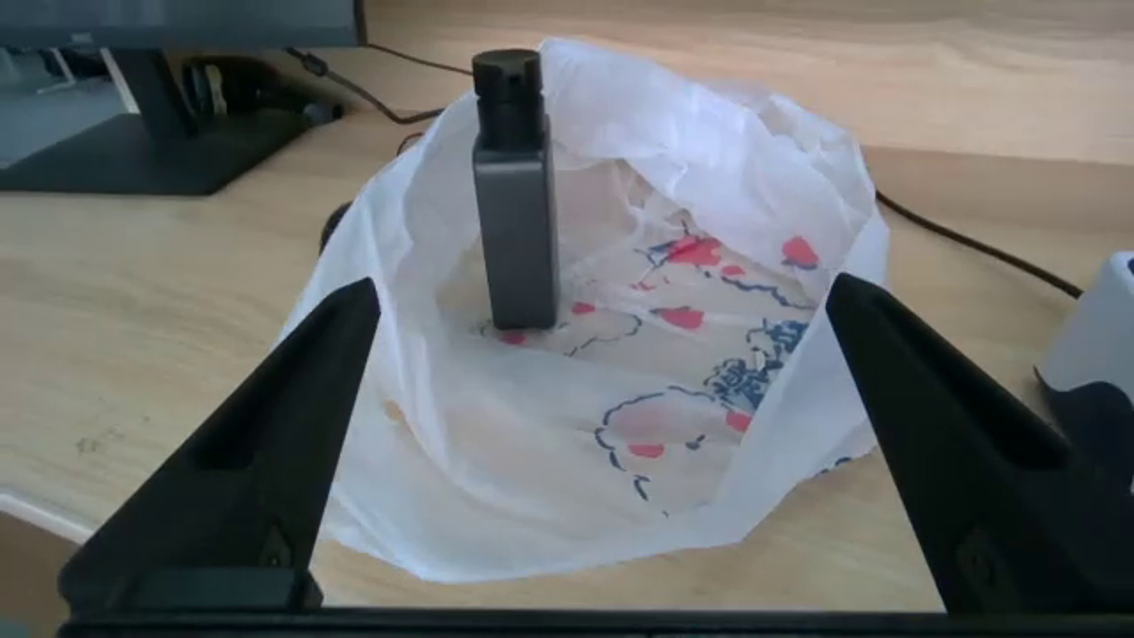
Does the width of the black bottle exceed 2 cm? Format: JSON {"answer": true}
When the white shopping bag at x=596, y=442 is moved to the black bottle, is the motion up or down in the image? Format: JSON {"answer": "up"}
